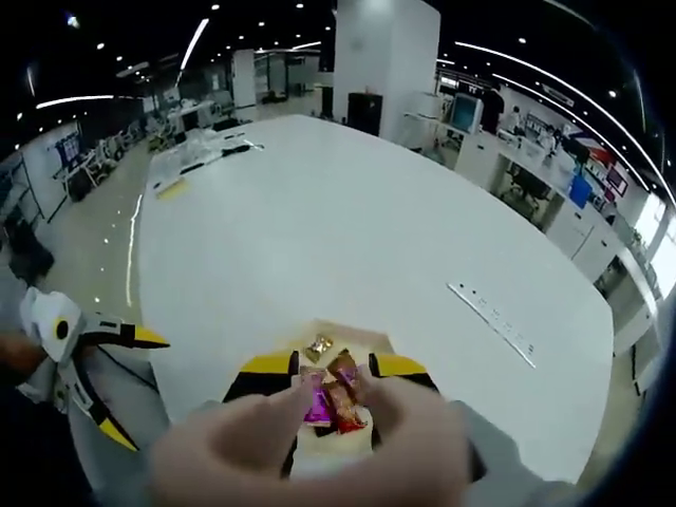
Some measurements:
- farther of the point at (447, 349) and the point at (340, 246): the point at (340, 246)
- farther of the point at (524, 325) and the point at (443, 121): the point at (443, 121)
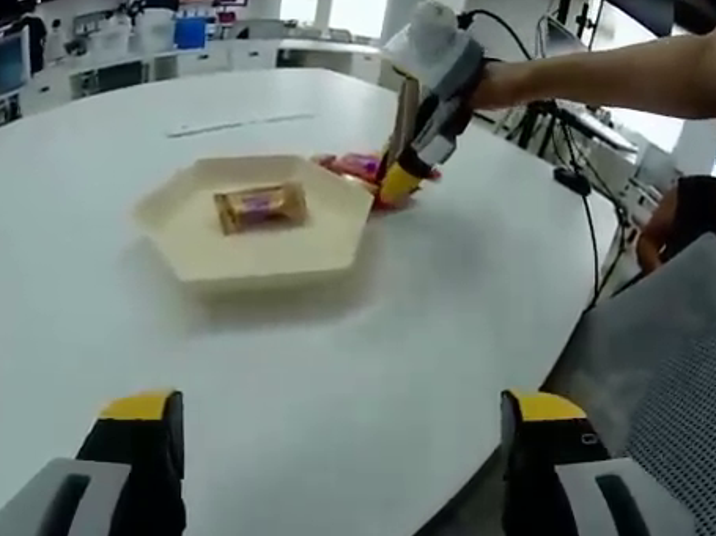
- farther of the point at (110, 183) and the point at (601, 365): the point at (110, 183)
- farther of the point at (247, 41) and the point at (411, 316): the point at (247, 41)
